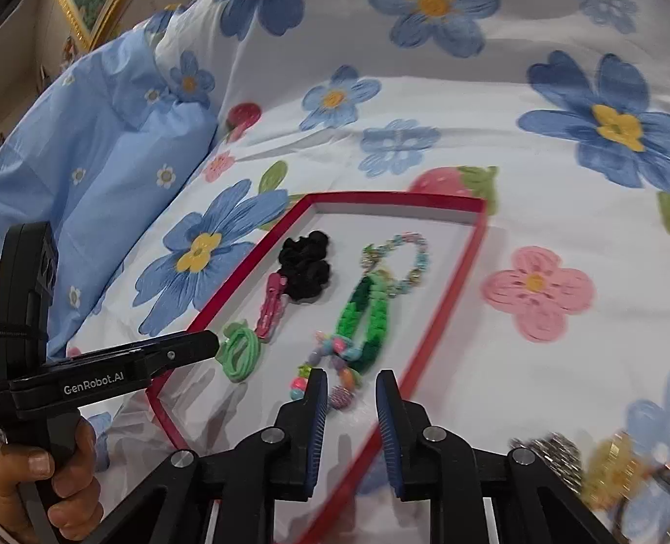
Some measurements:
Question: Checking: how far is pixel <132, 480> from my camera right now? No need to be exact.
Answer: Pixel <132, 480> is at a depth of 15 cm.

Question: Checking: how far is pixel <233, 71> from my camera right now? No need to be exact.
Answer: Pixel <233, 71> is at a depth of 49 cm.

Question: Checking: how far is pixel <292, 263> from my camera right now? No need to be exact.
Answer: Pixel <292, 263> is at a depth of 29 cm.

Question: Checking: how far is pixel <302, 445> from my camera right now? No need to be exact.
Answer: Pixel <302, 445> is at a depth of 7 cm.

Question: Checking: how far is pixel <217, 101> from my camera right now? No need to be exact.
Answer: Pixel <217, 101> is at a depth of 58 cm.

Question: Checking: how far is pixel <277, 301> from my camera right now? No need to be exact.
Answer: Pixel <277, 301> is at a depth of 26 cm.

